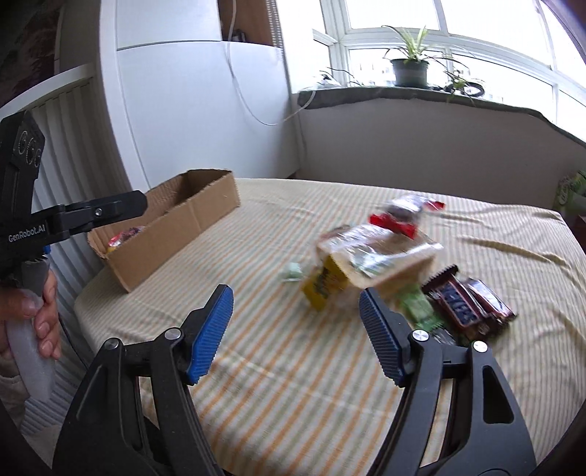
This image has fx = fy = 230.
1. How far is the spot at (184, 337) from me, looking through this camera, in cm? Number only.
7.0
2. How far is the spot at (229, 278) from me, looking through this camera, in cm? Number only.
24.1
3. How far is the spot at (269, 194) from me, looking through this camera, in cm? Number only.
41.6
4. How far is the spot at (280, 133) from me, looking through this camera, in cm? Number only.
76.8
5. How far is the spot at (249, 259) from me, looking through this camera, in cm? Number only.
26.7
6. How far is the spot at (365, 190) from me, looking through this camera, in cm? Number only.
37.3
